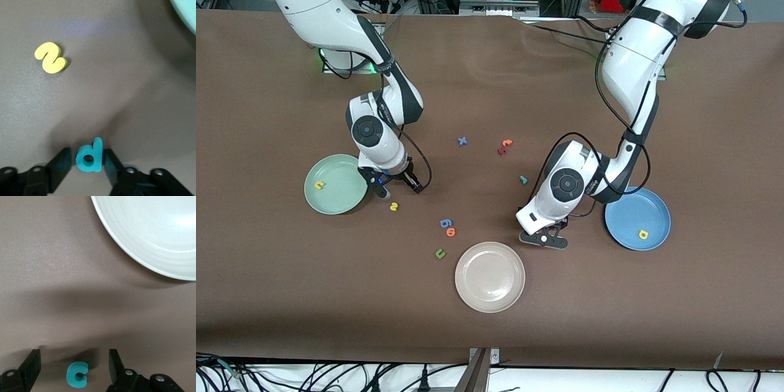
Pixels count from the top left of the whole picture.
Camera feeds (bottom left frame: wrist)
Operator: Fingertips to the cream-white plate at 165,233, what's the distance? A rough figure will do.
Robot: ~0.15 m.
